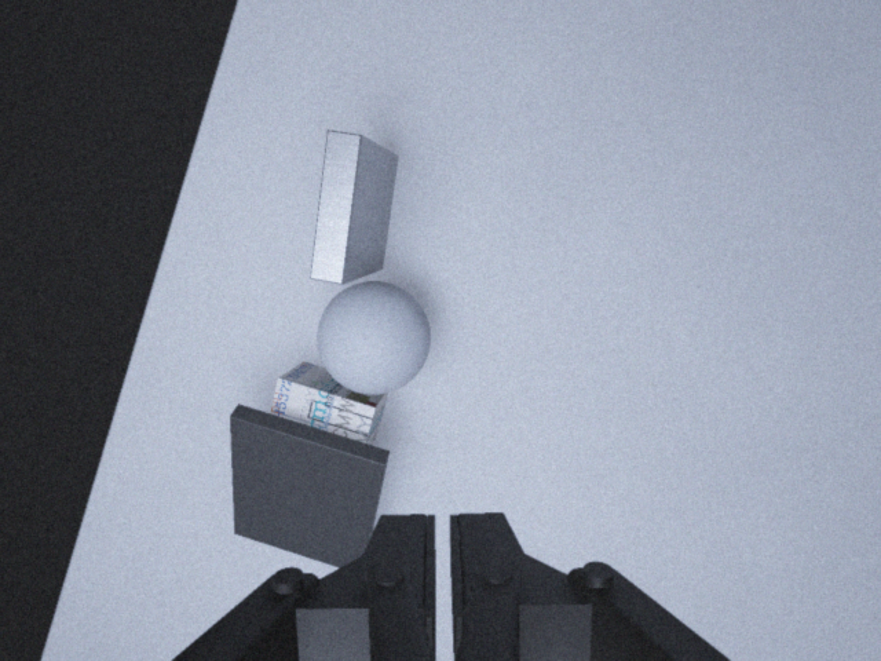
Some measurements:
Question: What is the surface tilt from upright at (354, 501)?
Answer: 63°

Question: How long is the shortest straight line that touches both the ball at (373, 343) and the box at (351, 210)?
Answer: 0.5 centimetres

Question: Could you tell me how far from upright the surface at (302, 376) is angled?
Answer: 0°

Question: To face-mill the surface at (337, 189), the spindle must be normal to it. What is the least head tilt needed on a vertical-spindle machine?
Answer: 0°

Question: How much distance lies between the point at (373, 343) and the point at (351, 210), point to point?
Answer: 7.6 centimetres

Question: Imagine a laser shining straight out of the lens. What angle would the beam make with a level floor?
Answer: 78°

